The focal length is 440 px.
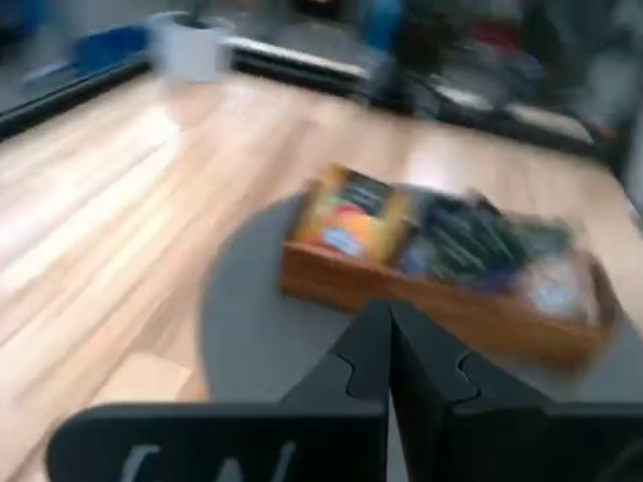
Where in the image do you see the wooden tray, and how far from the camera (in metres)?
(480, 319), 0.303 metres

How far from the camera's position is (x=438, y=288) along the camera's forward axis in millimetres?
302

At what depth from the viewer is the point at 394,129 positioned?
2.247 feet

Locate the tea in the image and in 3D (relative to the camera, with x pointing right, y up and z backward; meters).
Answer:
(359, 221), at (0.031, 0.015, -0.345)

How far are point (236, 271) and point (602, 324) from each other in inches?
11.11

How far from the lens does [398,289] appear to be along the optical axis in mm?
311

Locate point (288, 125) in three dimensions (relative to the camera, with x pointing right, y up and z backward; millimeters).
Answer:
(-46, 164, -619)

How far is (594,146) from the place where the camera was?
0.702m

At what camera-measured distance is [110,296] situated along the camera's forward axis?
1.053ft

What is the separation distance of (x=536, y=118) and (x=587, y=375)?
1.568 ft

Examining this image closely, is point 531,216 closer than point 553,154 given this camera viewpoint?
Yes

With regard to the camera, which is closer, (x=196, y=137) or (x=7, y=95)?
(x=196, y=137)

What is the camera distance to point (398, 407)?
87 mm

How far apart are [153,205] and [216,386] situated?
208 mm

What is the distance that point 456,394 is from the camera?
0.059 meters

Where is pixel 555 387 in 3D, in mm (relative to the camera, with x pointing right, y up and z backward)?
(178, -112, -316)

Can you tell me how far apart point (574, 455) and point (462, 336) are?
0.980 ft

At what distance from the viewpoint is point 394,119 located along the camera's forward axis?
70.8 centimetres

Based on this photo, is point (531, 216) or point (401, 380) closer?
point (401, 380)
